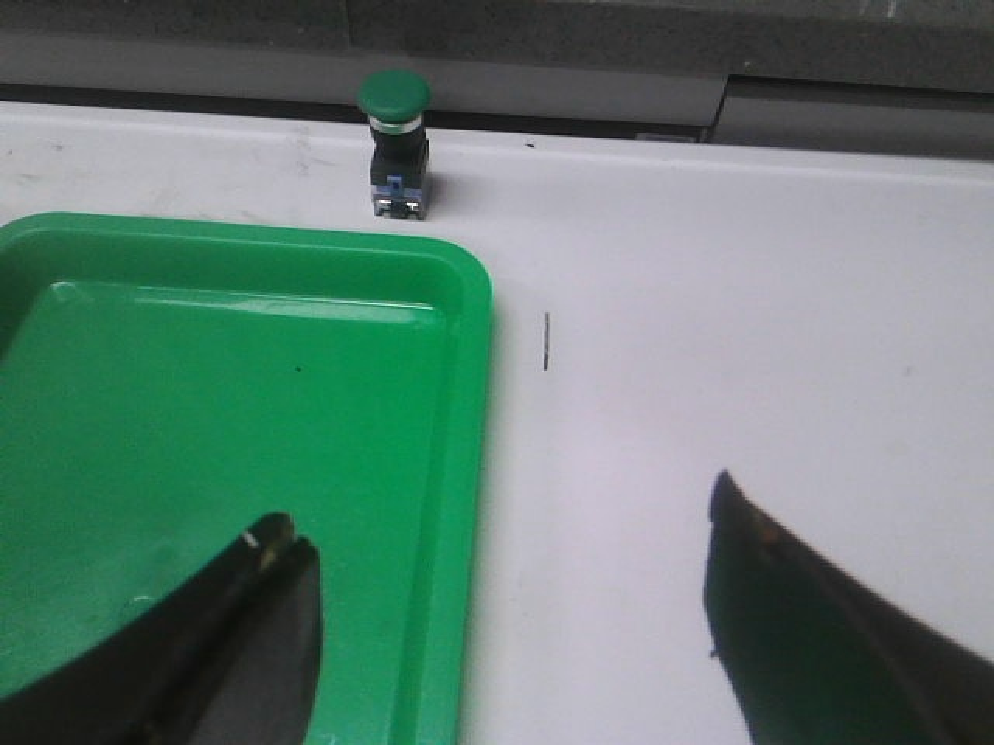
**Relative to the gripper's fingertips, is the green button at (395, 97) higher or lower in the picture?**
higher

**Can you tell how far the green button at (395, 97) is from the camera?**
around 395 millimeters

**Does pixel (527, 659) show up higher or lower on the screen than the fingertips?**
lower

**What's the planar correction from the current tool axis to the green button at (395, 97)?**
55 millimeters left; 56 millimeters up

